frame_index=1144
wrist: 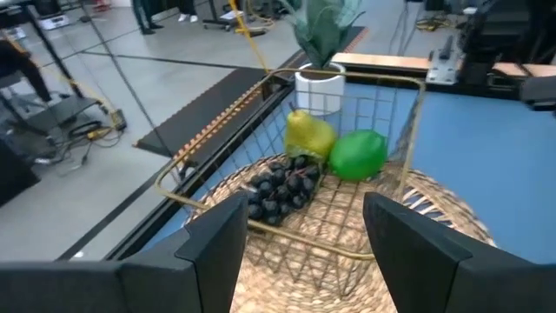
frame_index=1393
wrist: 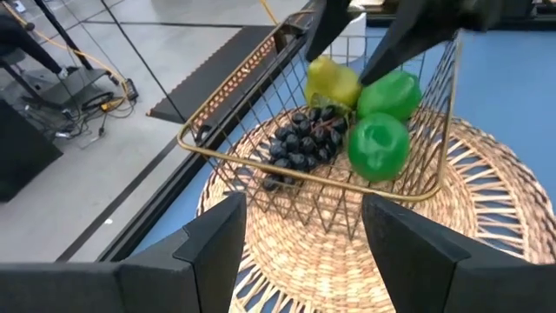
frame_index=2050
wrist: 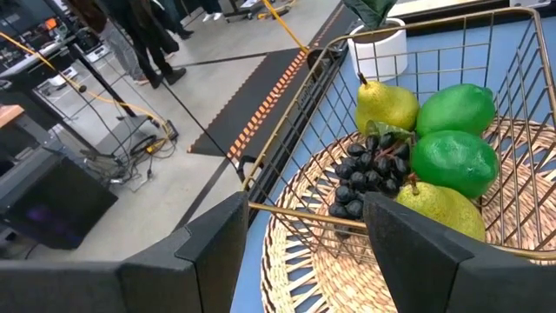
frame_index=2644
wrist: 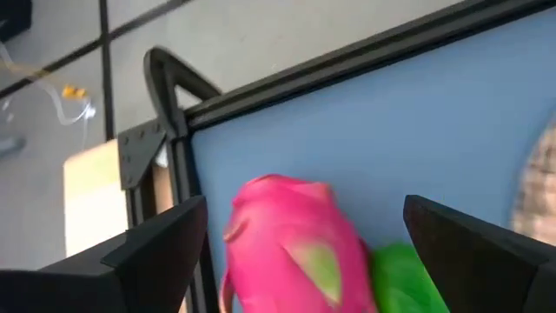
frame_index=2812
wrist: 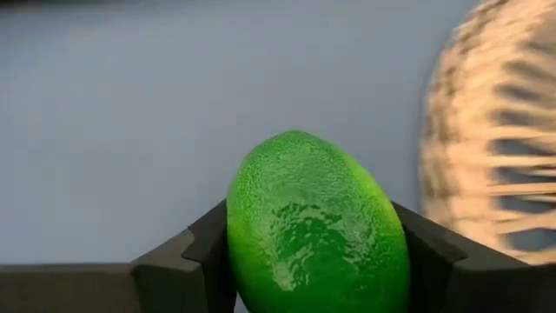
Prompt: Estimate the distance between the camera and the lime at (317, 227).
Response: 0.2 ft.

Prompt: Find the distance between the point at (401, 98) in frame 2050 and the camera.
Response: 1.1 ft.

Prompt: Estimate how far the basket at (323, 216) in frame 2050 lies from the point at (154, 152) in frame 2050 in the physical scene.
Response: 8.3 ft.

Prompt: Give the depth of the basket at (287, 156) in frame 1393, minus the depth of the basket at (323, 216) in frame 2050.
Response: 0.4 ft.

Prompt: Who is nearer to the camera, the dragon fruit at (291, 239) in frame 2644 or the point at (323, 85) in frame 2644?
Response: The dragon fruit at (291, 239) in frame 2644.

